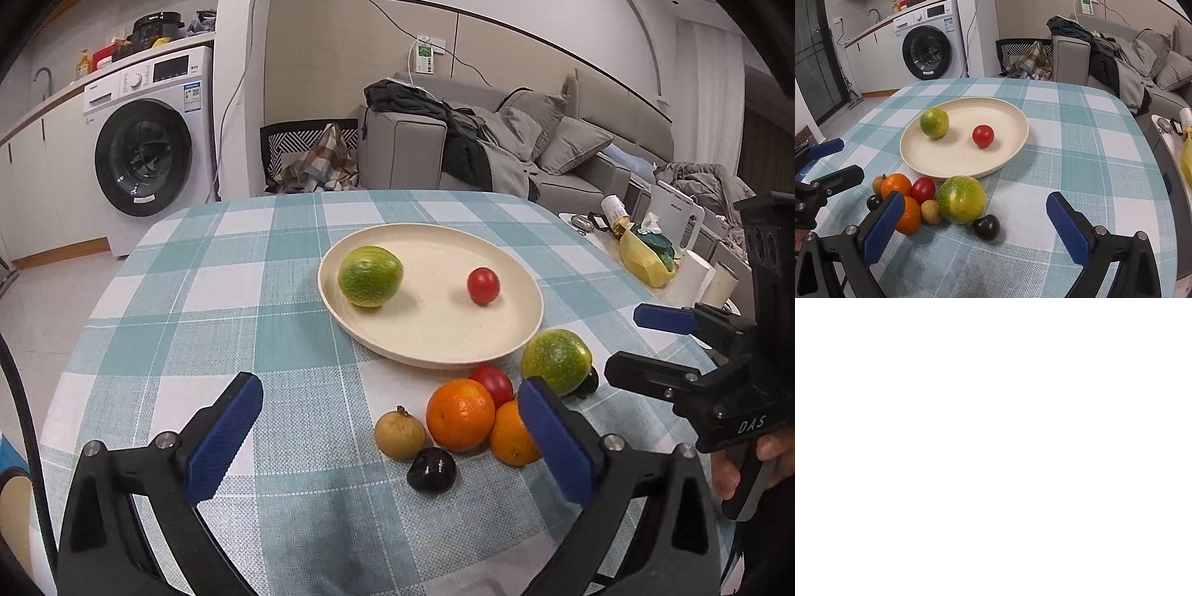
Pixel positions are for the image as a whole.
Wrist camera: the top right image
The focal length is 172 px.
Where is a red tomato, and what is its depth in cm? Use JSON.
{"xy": [982, 135], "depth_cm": 23.2}
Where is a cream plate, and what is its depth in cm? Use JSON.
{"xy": [1004, 112], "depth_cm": 29.7}
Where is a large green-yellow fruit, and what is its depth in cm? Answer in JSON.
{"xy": [961, 199], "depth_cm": 13.8}
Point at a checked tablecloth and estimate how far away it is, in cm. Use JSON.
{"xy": [1094, 149], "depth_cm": 21.8}
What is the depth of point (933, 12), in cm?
94.2
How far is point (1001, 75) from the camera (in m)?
1.548
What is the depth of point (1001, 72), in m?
1.600
